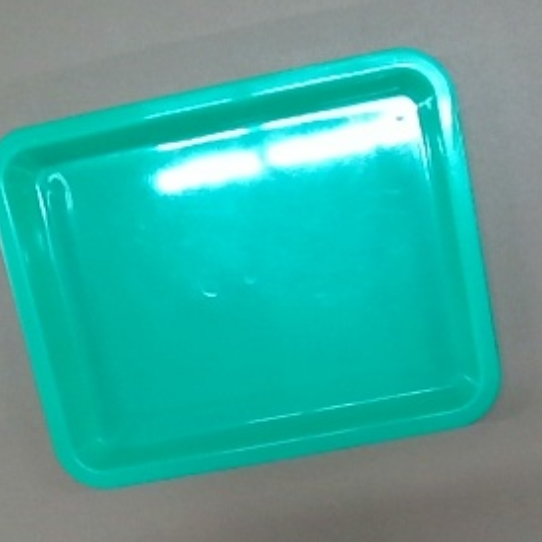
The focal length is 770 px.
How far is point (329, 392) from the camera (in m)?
0.58
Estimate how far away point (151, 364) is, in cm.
58.3
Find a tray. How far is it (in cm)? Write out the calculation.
Position in the image: (246, 271)
Endpoints: (20, 319), (475, 227)
Apparent span = √((475 − 20)² + (319 − 227)²) = 464 px
True span ≈ 33.2 cm
Depth = focal length × true span ÷ apparent span = 770 × 33.2 ÷ 464 = 55.1 cm
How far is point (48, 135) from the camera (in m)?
0.53
